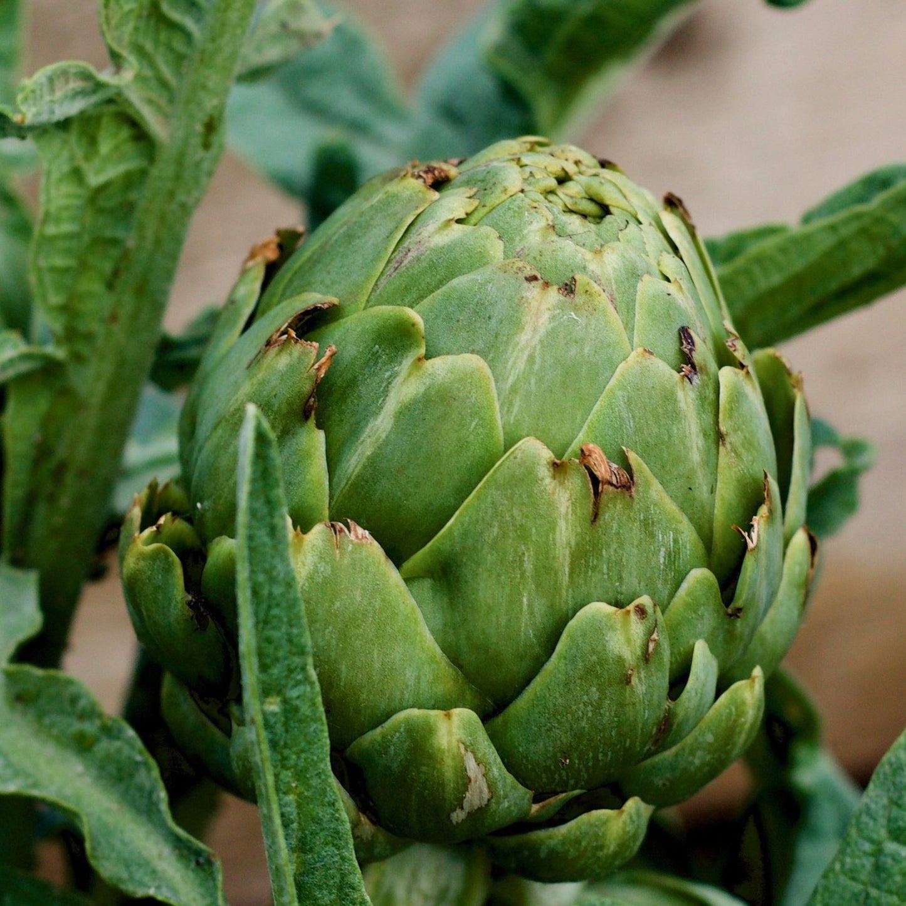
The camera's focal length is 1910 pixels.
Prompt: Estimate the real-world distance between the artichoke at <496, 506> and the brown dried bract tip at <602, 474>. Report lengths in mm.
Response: 16 mm

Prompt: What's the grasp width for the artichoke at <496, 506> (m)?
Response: 0.102 m

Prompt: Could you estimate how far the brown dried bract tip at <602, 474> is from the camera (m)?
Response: 0.276 m

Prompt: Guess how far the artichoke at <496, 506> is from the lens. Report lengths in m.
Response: 0.276 m

